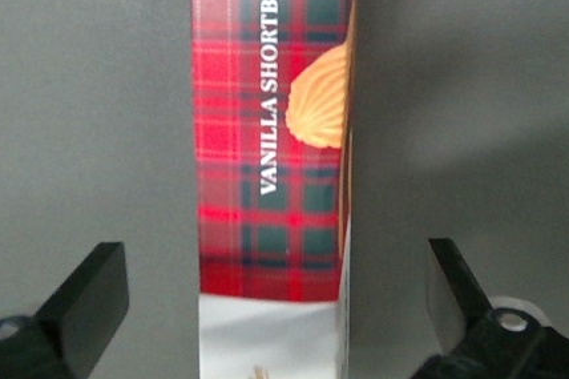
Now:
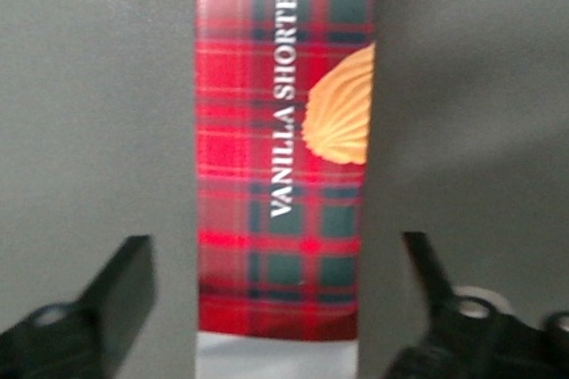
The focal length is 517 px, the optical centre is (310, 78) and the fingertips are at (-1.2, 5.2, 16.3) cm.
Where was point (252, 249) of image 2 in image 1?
[245, 223]
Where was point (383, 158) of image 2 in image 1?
[378, 146]
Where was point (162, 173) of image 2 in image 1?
[175, 159]
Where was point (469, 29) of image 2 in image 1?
[457, 23]
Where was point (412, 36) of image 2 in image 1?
[403, 31]
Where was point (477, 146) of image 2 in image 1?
[470, 135]
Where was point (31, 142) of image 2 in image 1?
[56, 132]
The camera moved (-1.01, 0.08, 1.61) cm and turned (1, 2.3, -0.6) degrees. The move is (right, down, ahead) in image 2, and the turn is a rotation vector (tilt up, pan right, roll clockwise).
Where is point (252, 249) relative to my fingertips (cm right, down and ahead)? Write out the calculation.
In image 1: (245, 223)
Lens distortion: small
Corrected for the turn = (245, 223) rotated by (-1, -2.3, 0.6) degrees = (222, 233)
Shift in x = 222 − 252 = -30 px
Pixels from centre = 222 − 310 = -88 px
Depth = (focal length × move right − pixels from centre × move ahead) / shift = (517 × (-1.01) − (-88) × 1.61) / (-30) = (-522.17 − (-141.68)) / (-30) = -380.49 / (-30) = 12.7 cm
Right of the camera = (x − centre x) × depth / focal length = (252 − 310) × 12.7 / 517 = -1.4 cm
Down from the camera = (y − centre y) × depth / focal length = (249 − 78) × 12.7 / 517 = 4.2 cm
Offset = (right, down, depth) − fingertips = (-1.4, 4.2, 12.7) − (-1.2, 5.2, 16.3) = (-0.2, -1.0, -3.6) cm
Between the fingers? maybe
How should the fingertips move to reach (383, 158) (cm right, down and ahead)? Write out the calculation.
In image 1: (378, 146)
Lens distortion: small
Corrected for the turn = (378, 146) rotated by (-1, -2.3, 0.6) degrees = (356, 155)
Shift in x = 356 − 383 = -27 px
Pixels from centre = 356 − 310 = 46 px
Depth = (focal length × move right − pixels from centre × move ahead) / shift = (517 × (-1.01) − 46 × 1.61) / (-27) = (-522.17 − 74.06) / (-27) = -596.23 / (-27) = 22.1 cm
Right of the camera = (x − centre x) × depth / focal length = (383 − 310) × 22.1 / 517 = 3.1 cm
Down from the camera = (y − centre y) × depth / focal length = (158 − 78) × 22.1 / 517 = 3.4 cm
Offset = (right, down, depth) − fingertips = (3.1, 3.4, 22.1) − (-1.2, 5.2, 16.3) = (4.3, -1.8, 5.8) cm
Between the fingers? no
